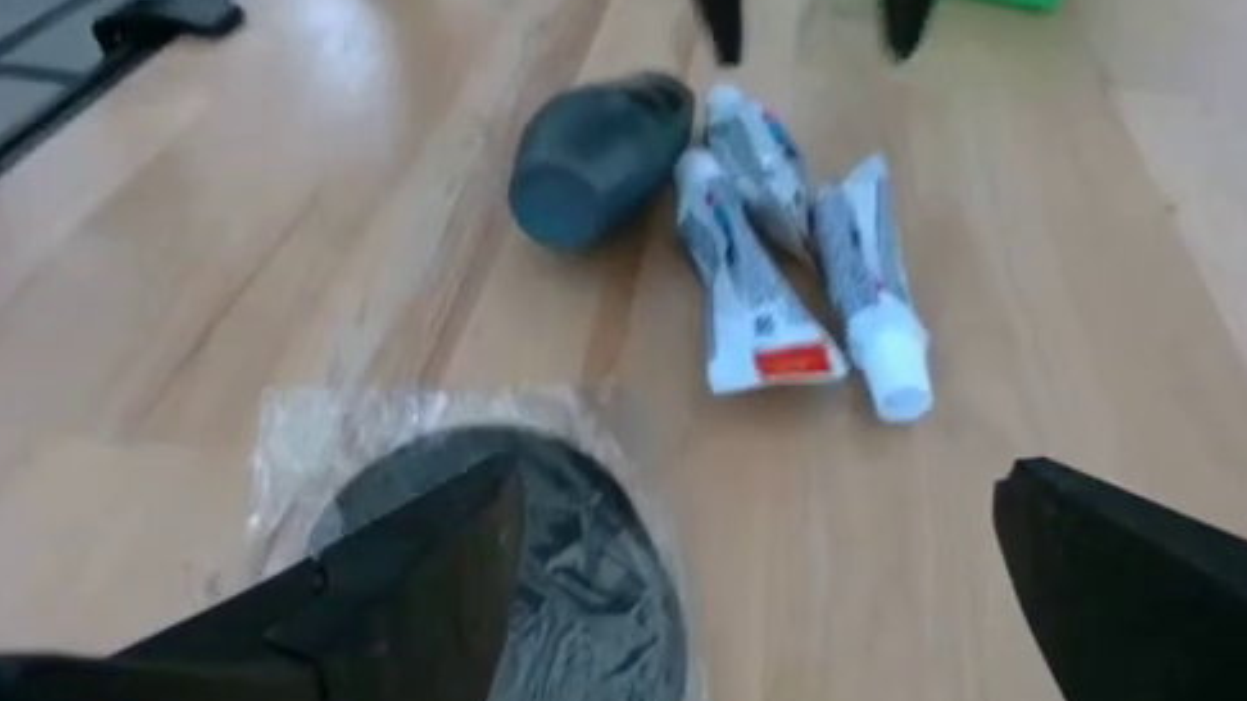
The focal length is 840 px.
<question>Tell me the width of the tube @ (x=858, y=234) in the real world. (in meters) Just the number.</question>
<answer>0.02</answer>
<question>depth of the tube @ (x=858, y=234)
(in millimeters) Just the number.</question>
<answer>247</answer>
